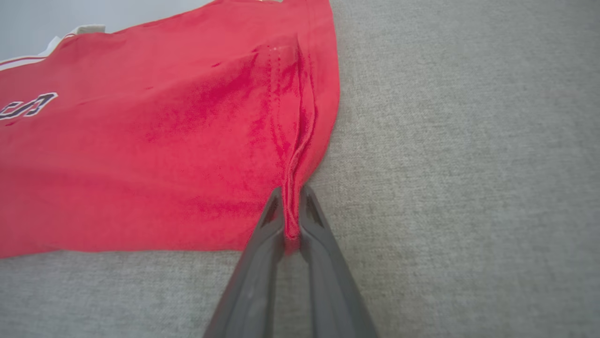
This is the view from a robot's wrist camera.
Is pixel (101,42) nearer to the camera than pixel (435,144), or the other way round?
Pixel (435,144)
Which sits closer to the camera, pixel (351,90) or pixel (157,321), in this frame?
Pixel (157,321)
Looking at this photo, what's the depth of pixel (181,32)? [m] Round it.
Roughly 0.20 m
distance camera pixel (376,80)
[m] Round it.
Roughly 0.13 m
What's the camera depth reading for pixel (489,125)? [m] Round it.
Roughly 0.11 m
